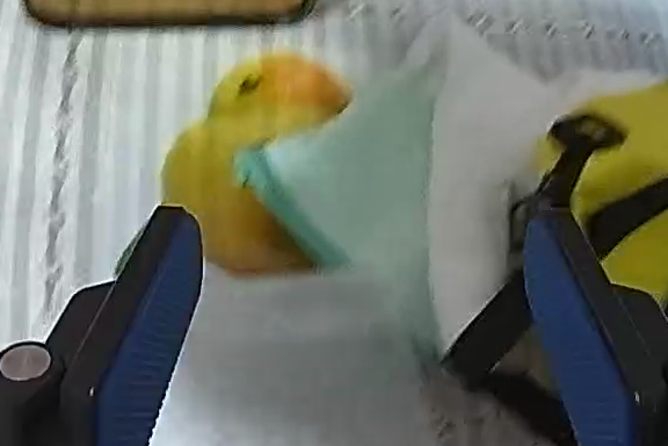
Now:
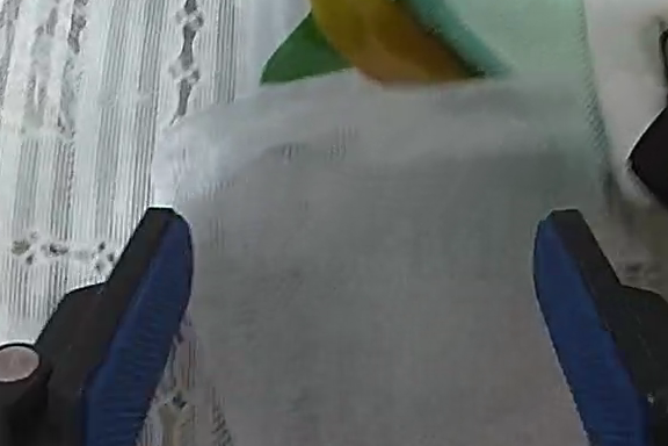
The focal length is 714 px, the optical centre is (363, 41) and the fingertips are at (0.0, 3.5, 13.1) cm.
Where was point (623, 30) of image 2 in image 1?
[466, 206]
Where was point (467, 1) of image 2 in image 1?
[307, 189]
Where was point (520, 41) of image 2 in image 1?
[357, 226]
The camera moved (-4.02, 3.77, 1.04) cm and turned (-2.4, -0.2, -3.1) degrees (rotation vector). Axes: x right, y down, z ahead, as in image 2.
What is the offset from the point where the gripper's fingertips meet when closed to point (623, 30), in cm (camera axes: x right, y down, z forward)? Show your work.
Match in image 1: (466, 206)
Lens distortion: small
Corrected for the turn = (466, 206) rotated by (2.4, 0.2, 3.1) degrees = (459, 180)
Disparity in x = 459 - 623 = -164 px
Pixels from centre = 459 - 363 = 96 px
Depth = (focal length * move right - pixels from centre * move ahead) / disparity = (714 * (-4.02) - 96 * 1.04) / (-164) = (-2870.28 - 99.84) / (-164) = -2970.12 / (-164) = 18.1 cm
Right of the camera: about 6.9 cm
Down from the camera: about -0.3 cm
Offset = (right, down, depth) - fingertips = (6.9, -0.3, 18.1) - (0.0, 3.5, 13.1) = (6.9, -3.8, 5.0) cm
Would the fingertips close on that exact spot? no
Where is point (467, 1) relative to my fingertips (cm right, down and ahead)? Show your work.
Match in image 1: (307, 189)
Lens distortion: small
Corrected for the turn = (307, 189) rotated by (2.4, 0.2, 3.1) degrees = (303, 155)
Disparity in x = 303 - 467 = -164 px
Pixels from centre = 303 - 363 = -60 px
Depth = (focal length * move right - pixels from centre * move ahead) / disparity = (714 * (-4.02) - (-60) * 1.04) / (-164) = (-2870.28 - (-62.4)) / (-164) = -2807.88 / (-164) = 17.1 cm
Right of the camera = (x - centre x) * depth / focal length = (467 - 363) * 17.1 / 714 = 2.5 cm
Down from the camera = (y - centre y) * depth / focal length = (1 - 41) * 17.1 / 714 = -1.0 cm
Offset = (right, down, depth) - fingertips = (2.5, -1.0, 17.1) - (0.0, 3.5, 13.1) = (2.5, -4.5, 4.0) cm
Would the fingertips close on that exact spot? no
